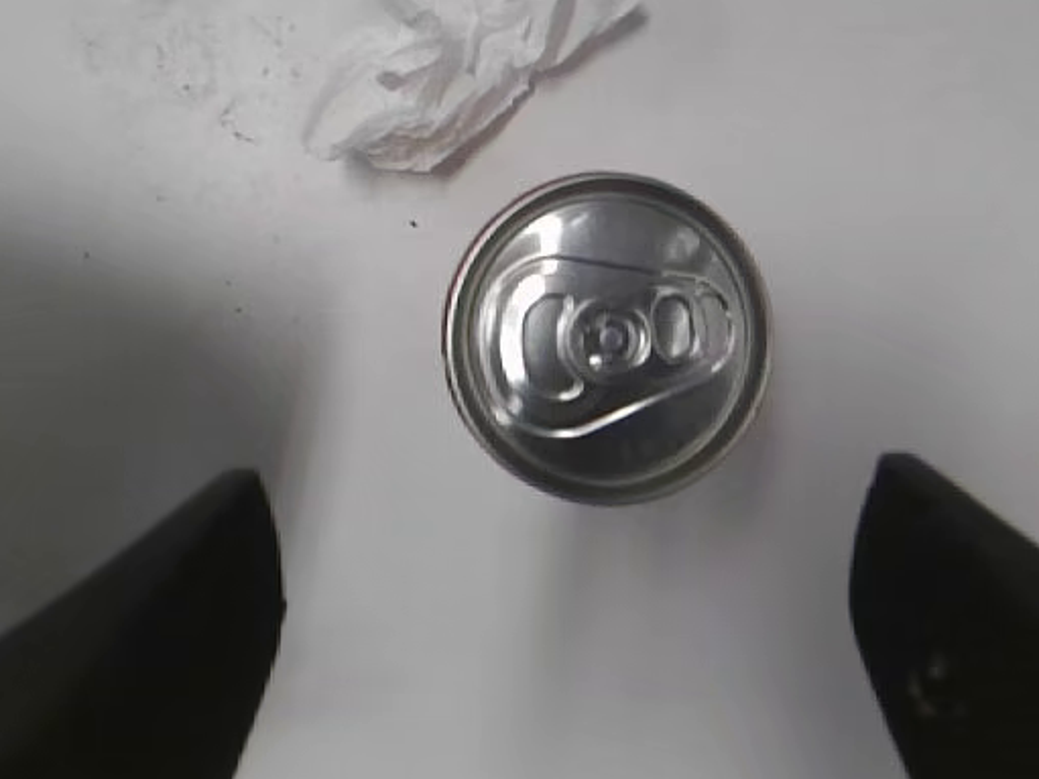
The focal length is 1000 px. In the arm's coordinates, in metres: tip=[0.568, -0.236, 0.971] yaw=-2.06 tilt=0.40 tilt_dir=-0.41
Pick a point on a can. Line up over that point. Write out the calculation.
Can: pixel (608, 308)
Where the gripper would land: (576, 487)
Error right in the image ≈ 0.005 m
Error up in the image ≈ 0.029 m
Image right, in the arm's axes = (cos(yaw), sin(yaw)) = (cos(-2.06), sin(-2.06)) = (-0.470, -0.883)
Image up, in the arm's axes = (-sin(yaw), cos(yaw)) = (0.883, -0.470)
Move = error right * image right + error up * image up = 0.005 * (-0.470, -0.883) + 0.029 * (0.883, -0.470) = (0.023, -0.018) m
Target = tip + move = (0.568, -0.236) + (0.023, -0.018) = (0.591, -0.254) m
Distance to move = sqrt(0.023^2 + (-0.018)^2) = 0.029 m
Lined up to begin with (within 0.02 m)? 0.029 >= 0.02, so no
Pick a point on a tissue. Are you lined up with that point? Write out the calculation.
Tissue: pixel (419, 84)
Where the gripper would land: (576, 487)
Error right in the image ≈ -0.043 m
Error up in the image ≈ 0.089 m
Image right, in the arm's axes = (cos(yaw), sin(yaw)) = (cos(-2.06), sin(-2.06)) = (-0.470, -0.883)
Image up, in the arm's axes = (-sin(yaw), cos(yaw)) = (0.883, -0.470)
Move = error right * image right + error up * image up = -0.043 * (-0.470, -0.883) + 0.089 * (0.883, -0.470) = (0.099, -0.004) m
Target = tip + move = (0.568, -0.236) + (0.099, -0.004) = (0.667, -0.240) m
Distance to move = sqrt(0.099^2 + (-0.004)^2) = 0.099 m
Lined up (within 0.02 m)? 0.099 >= 0.02, so no
